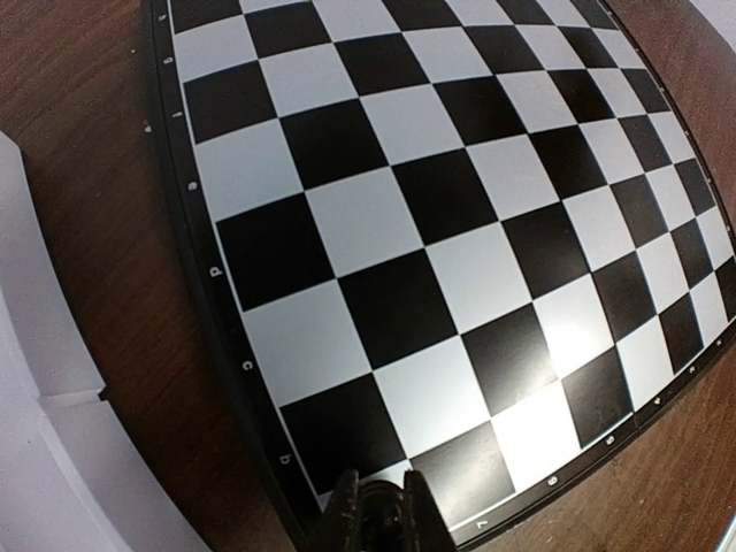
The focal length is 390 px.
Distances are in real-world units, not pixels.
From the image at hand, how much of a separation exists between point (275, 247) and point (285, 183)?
0.023 metres

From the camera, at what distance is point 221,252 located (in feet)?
0.385

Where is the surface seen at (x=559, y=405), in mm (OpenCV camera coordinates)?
(67, 44, 129)

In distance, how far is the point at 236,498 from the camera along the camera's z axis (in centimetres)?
11.9

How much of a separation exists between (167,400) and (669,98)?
30.9 centimetres

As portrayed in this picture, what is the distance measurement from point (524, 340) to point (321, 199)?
8.6 centimetres

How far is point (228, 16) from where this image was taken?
0.436 ft

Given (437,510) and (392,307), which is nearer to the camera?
(437,510)

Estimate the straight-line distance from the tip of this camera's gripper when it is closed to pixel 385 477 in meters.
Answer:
0.023

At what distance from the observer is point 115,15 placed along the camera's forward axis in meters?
0.141

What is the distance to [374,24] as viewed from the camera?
0.143 meters

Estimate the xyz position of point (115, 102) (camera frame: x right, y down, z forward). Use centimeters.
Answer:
(-12.0, -8.4, 13.5)

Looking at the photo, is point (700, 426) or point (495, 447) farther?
point (700, 426)

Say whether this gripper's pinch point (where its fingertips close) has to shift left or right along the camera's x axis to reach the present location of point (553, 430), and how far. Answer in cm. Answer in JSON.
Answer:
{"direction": "right", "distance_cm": 6.4}

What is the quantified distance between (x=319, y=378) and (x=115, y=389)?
0.263 feet

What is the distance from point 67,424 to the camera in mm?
83

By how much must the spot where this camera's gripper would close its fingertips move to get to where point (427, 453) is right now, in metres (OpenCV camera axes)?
(0.015, 0.002, 0.025)

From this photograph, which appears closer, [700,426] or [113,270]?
[113,270]

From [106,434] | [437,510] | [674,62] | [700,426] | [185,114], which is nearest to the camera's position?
[437,510]

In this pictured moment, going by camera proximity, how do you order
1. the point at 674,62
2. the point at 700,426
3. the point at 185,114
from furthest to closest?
the point at 674,62 → the point at 700,426 → the point at 185,114

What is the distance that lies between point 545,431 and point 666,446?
10.0cm

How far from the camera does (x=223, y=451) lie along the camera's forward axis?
12.2 cm

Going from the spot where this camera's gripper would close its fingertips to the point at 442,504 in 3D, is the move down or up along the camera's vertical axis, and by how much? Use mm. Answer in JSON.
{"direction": "down", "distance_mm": 21}

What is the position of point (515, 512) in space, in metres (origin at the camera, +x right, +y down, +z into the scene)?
(0.050, 0.083, 0.120)

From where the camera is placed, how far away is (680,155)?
0.166m

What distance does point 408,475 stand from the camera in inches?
3.46

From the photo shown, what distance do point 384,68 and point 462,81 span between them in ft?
0.110
